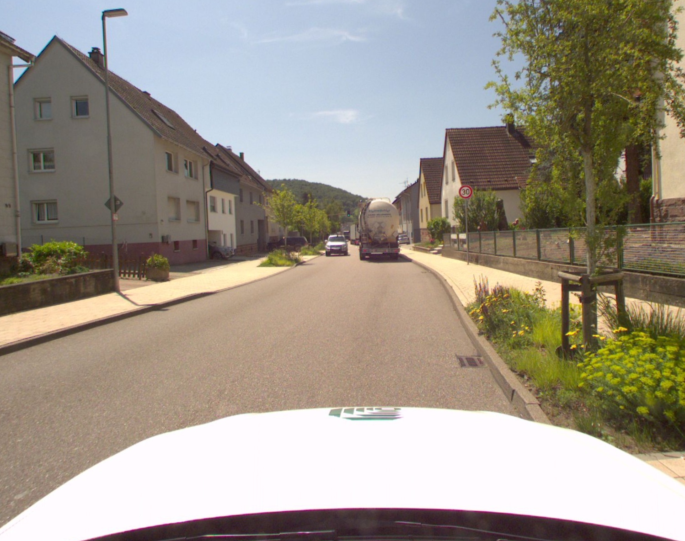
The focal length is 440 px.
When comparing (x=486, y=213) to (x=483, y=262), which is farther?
(x=486, y=213)

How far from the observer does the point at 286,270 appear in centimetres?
2145

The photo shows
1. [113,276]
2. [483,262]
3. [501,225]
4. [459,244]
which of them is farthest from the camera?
[501,225]

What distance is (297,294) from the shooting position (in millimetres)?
12090

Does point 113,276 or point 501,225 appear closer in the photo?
point 113,276

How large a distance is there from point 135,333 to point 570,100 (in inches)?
280

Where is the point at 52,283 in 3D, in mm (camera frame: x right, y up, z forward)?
(-6824, -267, 10789)

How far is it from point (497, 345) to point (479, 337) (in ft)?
1.87

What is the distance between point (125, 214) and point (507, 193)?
23917mm

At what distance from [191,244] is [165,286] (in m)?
14.1

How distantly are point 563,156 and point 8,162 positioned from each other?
15.4 metres

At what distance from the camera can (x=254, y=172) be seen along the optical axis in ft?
186

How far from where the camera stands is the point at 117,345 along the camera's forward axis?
6747 mm

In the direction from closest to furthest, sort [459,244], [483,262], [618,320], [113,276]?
[618,320]
[113,276]
[483,262]
[459,244]

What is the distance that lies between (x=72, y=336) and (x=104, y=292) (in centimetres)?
594

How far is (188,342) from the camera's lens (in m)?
6.84

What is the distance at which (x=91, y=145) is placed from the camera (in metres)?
23.4

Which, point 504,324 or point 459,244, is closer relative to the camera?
point 504,324

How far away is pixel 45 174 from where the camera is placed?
23.7 metres

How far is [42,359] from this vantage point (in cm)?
602

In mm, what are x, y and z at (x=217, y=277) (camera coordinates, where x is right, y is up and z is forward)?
(-4883, -219, 17709)

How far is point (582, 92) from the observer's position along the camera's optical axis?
3.67 meters

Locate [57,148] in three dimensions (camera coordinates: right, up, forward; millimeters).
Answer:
(-14951, 6397, 23518)
